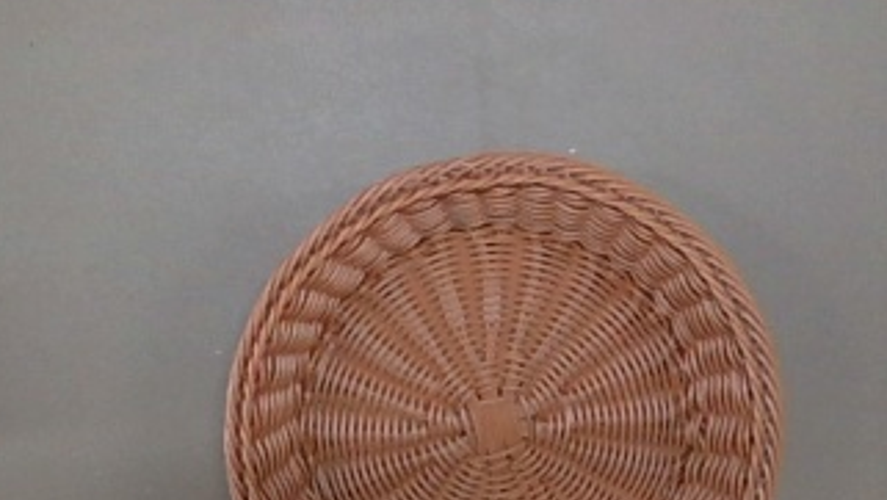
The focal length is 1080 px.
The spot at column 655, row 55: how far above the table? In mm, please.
It's 0 millimeters up.
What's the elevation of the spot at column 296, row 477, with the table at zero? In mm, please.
It's 22 millimeters up.
